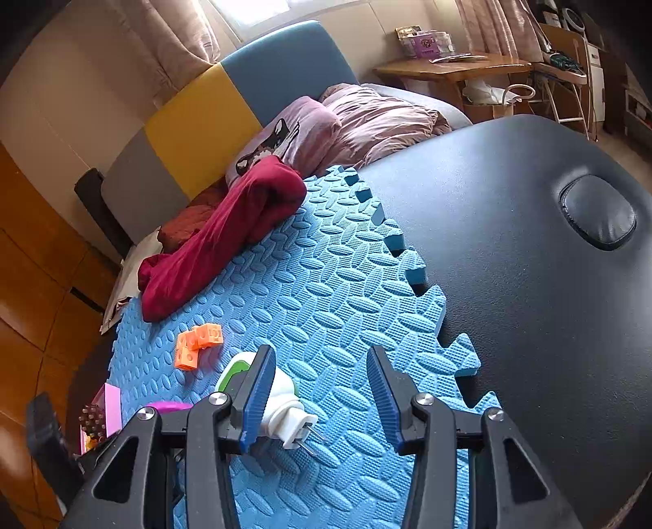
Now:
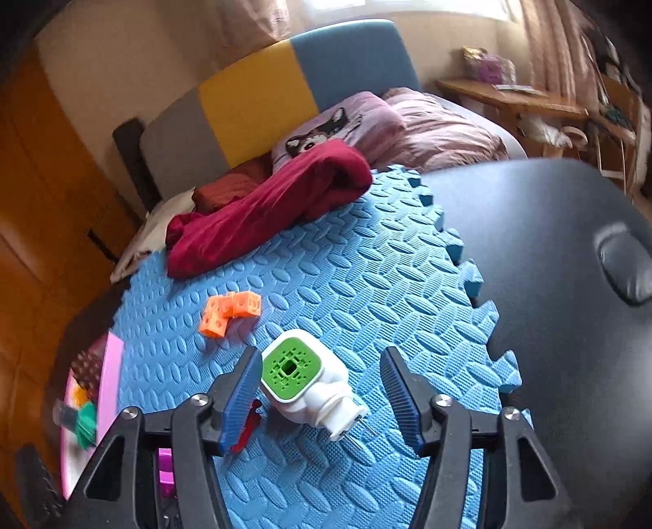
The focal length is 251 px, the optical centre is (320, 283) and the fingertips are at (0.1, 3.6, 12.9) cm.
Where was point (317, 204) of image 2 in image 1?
[258, 226]
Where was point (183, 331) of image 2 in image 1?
[166, 368]
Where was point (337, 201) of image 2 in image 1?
[277, 218]
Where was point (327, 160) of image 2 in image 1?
[254, 183]
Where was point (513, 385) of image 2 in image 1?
[471, 368]
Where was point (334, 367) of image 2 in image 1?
[281, 381]
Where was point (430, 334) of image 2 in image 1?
[374, 332]
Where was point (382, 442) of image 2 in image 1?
[342, 444]
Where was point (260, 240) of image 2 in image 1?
[215, 271]
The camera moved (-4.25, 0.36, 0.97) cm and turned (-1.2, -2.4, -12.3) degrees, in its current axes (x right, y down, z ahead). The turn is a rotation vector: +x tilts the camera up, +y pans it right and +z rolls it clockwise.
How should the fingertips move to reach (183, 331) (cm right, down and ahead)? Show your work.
In image 1: (166, 368)
Lens distortion: too large to triangulate
Depth: about 26.5 cm
Right of the camera: about -16.4 cm
Down from the camera: about 5.7 cm
Offset = (right, down, depth) - fingertips = (-16.4, 5.7, 26.5) - (0.1, 3.6, 12.9) = (-16.5, 2.1, 13.6) cm
Between the fingers? no
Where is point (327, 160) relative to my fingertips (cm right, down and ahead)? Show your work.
In image 1: (254, 183)
Lens distortion: too large to triangulate
Depth: about 24.2 cm
Right of the camera: about 0.7 cm
Down from the camera: about -13.1 cm
Offset = (right, down, depth) - fingertips = (0.7, -13.1, 24.2) - (0.1, 3.6, 12.9) = (0.6, -16.7, 11.3) cm
Between the fingers? no
